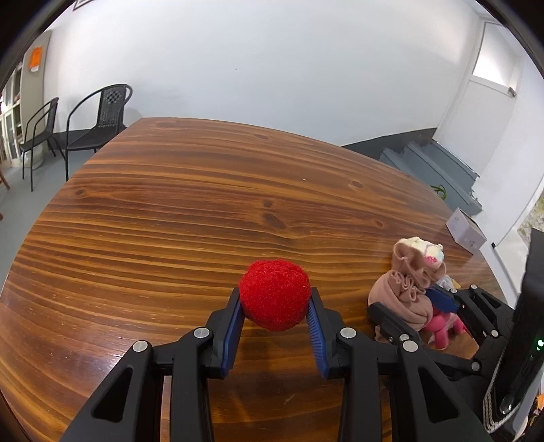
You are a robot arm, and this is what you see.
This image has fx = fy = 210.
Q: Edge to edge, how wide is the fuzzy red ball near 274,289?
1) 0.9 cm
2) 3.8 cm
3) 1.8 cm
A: 2
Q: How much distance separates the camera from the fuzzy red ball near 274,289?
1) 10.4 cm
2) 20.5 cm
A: 1
